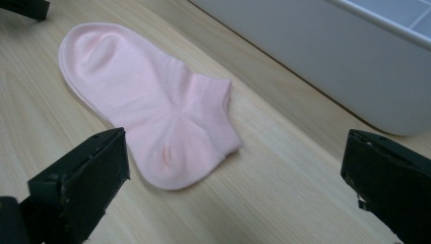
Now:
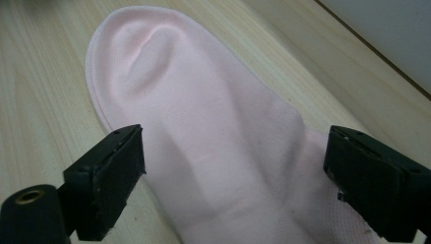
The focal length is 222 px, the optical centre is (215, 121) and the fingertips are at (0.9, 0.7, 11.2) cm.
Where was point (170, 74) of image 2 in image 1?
[114, 59]
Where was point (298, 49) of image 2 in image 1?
[195, 39]
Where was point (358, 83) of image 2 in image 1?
[229, 52]
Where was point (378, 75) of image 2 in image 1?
[241, 47]
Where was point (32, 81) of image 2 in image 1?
[19, 76]
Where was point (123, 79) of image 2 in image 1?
[84, 65]
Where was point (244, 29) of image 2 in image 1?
[162, 32]
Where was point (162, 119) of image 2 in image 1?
[111, 83]
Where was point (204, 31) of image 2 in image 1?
[134, 33]
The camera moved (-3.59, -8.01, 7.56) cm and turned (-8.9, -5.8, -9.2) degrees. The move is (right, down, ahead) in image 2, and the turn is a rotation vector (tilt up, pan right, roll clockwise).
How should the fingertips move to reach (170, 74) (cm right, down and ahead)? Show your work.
In image 1: (114, 59)
Lens distortion: small
Corrected for the turn = (114, 59) rotated by (8.9, 5.8, 9.2) degrees = (149, 9)
Parallax in y = 9 - 74 = -65 px
Pixels from centre = 9 - 121 = -112 px
Depth = (focal length * move down - pixels from centre * move ahead) / parallax = (222 * (-8.01) - (-112) * 7.56) / (-65) = (-1778.22 - (-846.72)) / (-65) = -931.5 / (-65) = 14.3 cm
Right of the camera = (x - centre x) * depth / focal length = (170 - 215) * 14.3 / 222 = -2.9 cm
Down from the camera = (y - centre y) * depth / focal length = (74 - 121) * 14.3 / 222 = -3.0 cm
From the fingertips = (right, down, depth) - fingertips = (-2.9, -3.0, 14.3) - (0.9, 0.7, 11.2) = (-3.8, -3.7, 3.1) cm
Would the fingertips close on that exact spot? no
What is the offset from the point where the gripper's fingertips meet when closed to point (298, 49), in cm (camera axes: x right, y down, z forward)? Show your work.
In image 1: (195, 39)
Lens distortion: small
Corrected for the turn = (195, 39) rotated by (8.9, 5.8, 9.2) degrees = (234, -3)
Parallax in x = 234 - 298 = -64 px
Pixels from centre = 234 - 215 = 19 px
Depth = (focal length * move right - pixels from centre * move ahead) / parallax = (222 * (-3.59) - 19 * 7.56) / (-64) = (-796.98 - 143.64) / (-64) = -940.62 / (-64) = 14.7 cm
Right of the camera = (x - centre x) * depth / focal length = (298 - 215) * 14.7 / 222 = 5.5 cm
Down from the camera = (y - centre y) * depth / focal length = (49 - 121) * 14.7 / 222 = -4.8 cm
From the fingertips = (right, down, depth) - fingertips = (5.5, -4.8, 14.7) - (0.9, 0.7, 11.2) = (4.6, -5.5, 3.5) cm
Would the fingertips close on that exact spot? no
